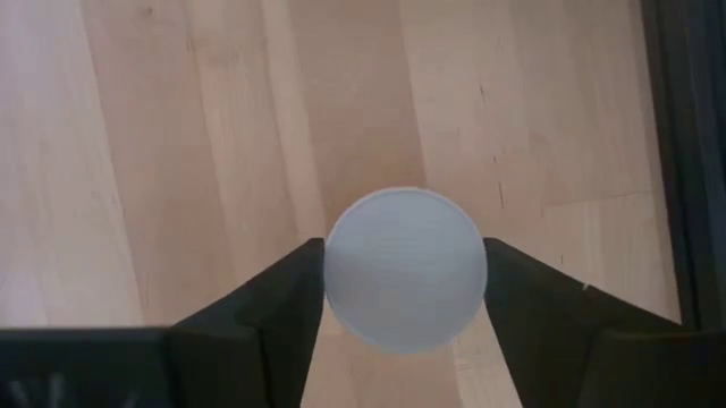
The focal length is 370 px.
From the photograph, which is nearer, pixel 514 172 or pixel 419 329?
pixel 419 329

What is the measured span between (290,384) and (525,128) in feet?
0.437

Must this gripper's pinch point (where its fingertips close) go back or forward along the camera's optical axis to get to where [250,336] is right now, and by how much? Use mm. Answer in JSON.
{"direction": "back", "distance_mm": 47}

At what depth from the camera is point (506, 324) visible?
86 mm

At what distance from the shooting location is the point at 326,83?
0.161 meters

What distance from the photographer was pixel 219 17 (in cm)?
16.2

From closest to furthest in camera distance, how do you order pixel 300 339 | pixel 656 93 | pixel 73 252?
pixel 300 339 → pixel 656 93 → pixel 73 252

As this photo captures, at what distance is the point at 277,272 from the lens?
87 mm

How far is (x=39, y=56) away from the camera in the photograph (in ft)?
0.554

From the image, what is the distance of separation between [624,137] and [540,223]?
0.163 ft

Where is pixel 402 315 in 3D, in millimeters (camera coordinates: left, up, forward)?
(-10, -29, 97)

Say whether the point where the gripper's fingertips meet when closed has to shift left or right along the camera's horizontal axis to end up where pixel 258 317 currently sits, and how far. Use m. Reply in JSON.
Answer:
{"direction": "left", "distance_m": 0.030}

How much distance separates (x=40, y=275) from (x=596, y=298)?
0.737ft

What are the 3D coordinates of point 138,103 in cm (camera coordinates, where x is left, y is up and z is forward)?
(10.2, 4.6, 16.7)

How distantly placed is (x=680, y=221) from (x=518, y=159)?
0.227 feet

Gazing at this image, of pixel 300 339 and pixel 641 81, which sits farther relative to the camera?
pixel 641 81

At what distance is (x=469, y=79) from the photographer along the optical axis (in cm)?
15.7

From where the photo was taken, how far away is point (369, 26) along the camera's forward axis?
158mm

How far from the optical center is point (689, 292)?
5.96 inches

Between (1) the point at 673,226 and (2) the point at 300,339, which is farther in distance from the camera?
(1) the point at 673,226

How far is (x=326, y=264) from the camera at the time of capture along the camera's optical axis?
0.098 meters

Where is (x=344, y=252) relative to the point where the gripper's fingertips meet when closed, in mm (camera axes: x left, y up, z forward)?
(16, 6, -11)

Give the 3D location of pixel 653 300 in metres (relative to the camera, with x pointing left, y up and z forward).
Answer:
(-0.124, -0.041, 0.156)

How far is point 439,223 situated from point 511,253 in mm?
19

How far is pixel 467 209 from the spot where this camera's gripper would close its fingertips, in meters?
0.063

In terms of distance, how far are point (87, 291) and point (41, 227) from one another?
38mm

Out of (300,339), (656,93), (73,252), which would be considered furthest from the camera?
(73,252)
